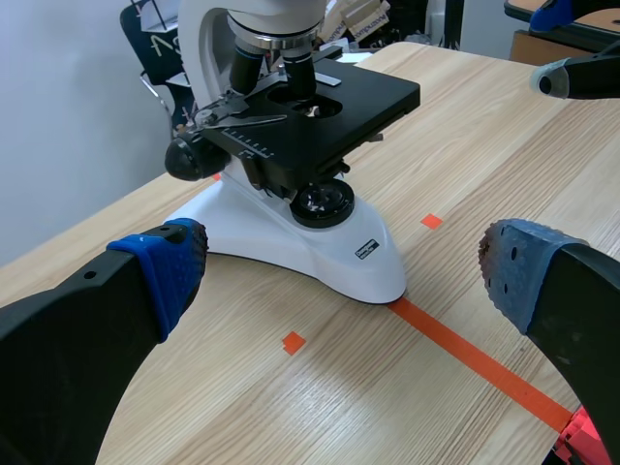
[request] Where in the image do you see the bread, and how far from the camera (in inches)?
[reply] Not found
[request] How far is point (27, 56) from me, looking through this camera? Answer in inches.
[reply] 42.9
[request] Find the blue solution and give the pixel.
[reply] Not in frame
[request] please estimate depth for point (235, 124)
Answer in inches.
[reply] 11.8
